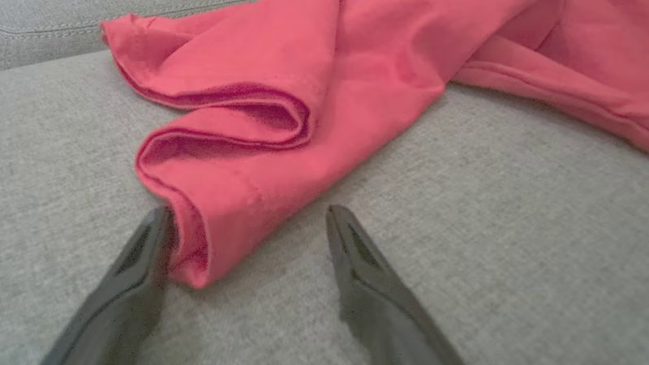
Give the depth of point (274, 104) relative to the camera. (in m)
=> 0.124 m.
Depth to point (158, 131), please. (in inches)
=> 4.5 in.
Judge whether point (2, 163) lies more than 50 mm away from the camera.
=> Yes.
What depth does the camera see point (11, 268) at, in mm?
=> 87 mm.
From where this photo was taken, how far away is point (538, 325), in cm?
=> 10.3 cm.
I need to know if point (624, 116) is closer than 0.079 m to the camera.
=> No.
